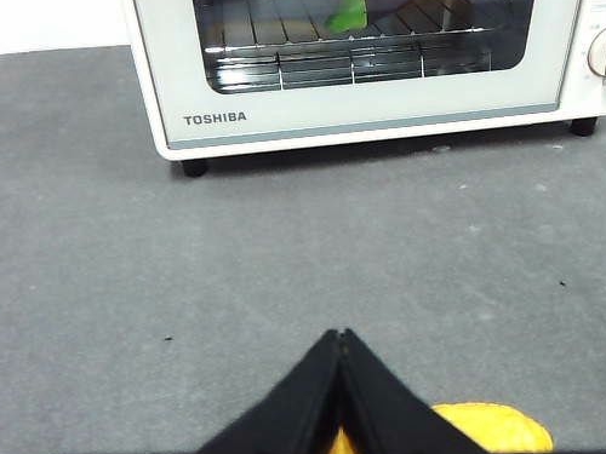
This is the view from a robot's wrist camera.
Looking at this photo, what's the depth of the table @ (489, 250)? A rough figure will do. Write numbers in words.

three hundred thirty-six millimetres

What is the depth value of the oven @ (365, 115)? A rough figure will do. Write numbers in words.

three hundred ninety-nine millimetres

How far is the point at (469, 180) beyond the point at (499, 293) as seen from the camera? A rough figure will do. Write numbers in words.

ninety-nine millimetres

